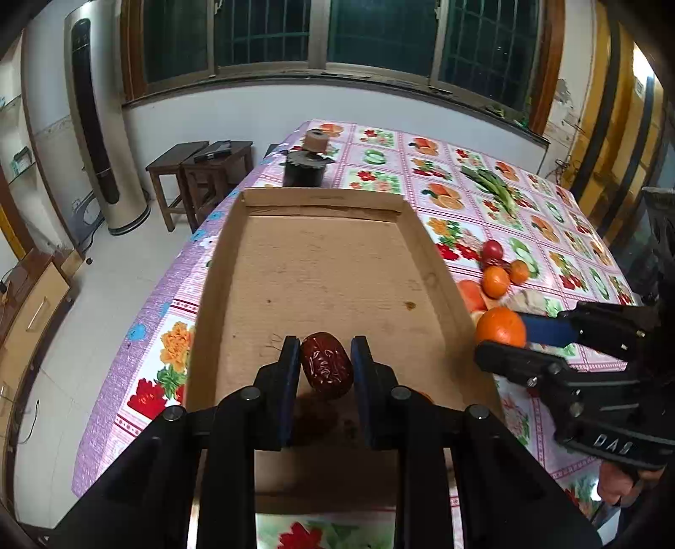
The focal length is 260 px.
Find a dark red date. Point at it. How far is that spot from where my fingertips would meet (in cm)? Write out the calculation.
Where the fingertips would meet: at (324, 345), depth: about 13.1 cm
Dark red date: at (326, 365), depth: about 10.7 cm
Ahead = object depth - fingertip depth = 10.7 - 13.1 = -2.4 cm
Right of the fingertips: about 0.1 cm
Down from the fingertips: about 0.3 cm
Total distance = sqrt(ahead^2 + right^2 + down^2) = sqrt((-2.4)^2 + 0.1^2 + 0.3^2) = 2.4 cm
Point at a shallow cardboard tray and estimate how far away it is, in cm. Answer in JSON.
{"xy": [329, 270], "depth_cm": 25.6}
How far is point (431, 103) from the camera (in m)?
1.032
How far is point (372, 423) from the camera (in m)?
0.070
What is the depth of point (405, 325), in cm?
22.1
